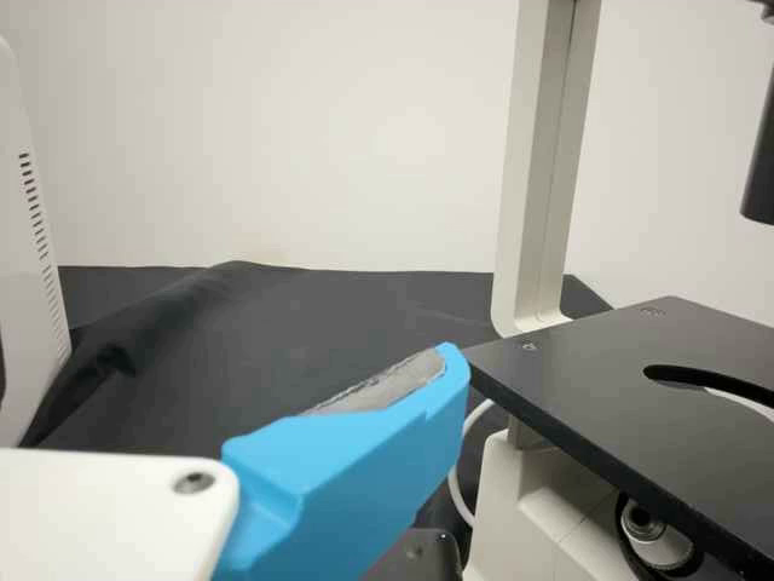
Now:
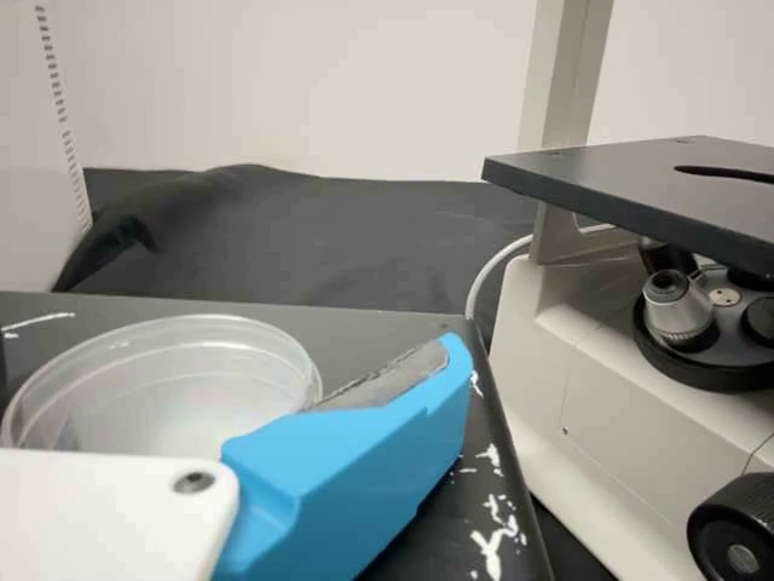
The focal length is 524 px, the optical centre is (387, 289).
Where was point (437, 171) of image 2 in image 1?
[421, 263]
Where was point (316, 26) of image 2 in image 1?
[300, 133]
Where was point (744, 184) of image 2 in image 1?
[713, 405]
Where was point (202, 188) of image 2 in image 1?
[186, 298]
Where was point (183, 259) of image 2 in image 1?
[162, 383]
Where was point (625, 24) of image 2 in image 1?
[594, 129]
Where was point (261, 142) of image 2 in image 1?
[248, 239]
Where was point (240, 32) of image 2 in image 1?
[226, 139]
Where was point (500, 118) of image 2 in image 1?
[480, 213]
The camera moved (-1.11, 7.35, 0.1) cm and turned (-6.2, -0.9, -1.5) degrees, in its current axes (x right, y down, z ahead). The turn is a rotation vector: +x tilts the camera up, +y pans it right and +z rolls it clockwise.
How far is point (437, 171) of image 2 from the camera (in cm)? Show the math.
Same point in image 1: (421, 263)
Lens distortion: small
Without the rotation = (421, 263) rotated by (6.2, 0.9, 1.5) degrees = (431, 207)
Disparity in y = 207 - 171 = 36 px
Pixels from centre = 207 - 289 = -82 px
Depth = (focal length × move down - pixels from centre × move ahead) / disparity = (524 × 7.35 - (-82) × 0.1) / 36 = (3851.4 - (-8.2)) / 36 = 3859.6 / 36 = 107.2 cm
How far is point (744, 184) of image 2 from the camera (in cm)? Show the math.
Same point in image 1: (713, 405)
Lens distortion: small
Without the rotation = (713, 405) rotated by (6.2, 0.9, 1.5) degrees = (716, 356)
Disparity in y = 356 - 184 = 172 px
Pixels from centre = 356 - 289 = 67 px
Depth = (focal length × move down - pixels from centre × move ahead) / disparity = (524 × 7.35 - 67 × 0.1) / 172 = (3851.4 - 6.7) / 172 = 3844.7 / 172 = 22.4 cm
